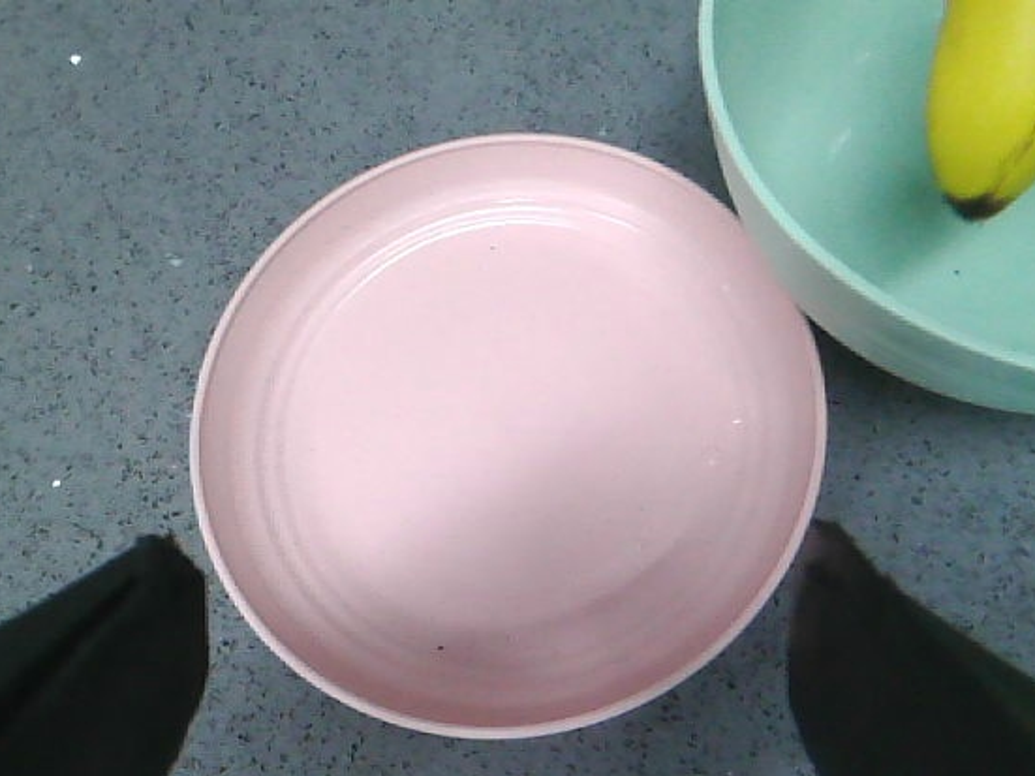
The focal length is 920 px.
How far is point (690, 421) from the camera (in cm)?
29.9
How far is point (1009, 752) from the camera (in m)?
0.070
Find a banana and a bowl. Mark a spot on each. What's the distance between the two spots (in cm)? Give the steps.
Banana: at (1019, 74), depth ~ 21.3 cm
Bowl: at (509, 418), depth ~ 30.9 cm
Difference in the image plane ~ 14.3 cm
Depth difference = 30.9 - 21.3 = 9.6 cm
Straight-line distance = sqrt(difference in the image plane**2 + depth difference**2) = sqrt(14.3**2 + 9.6**2) = 17.2 cm
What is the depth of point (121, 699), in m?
0.084
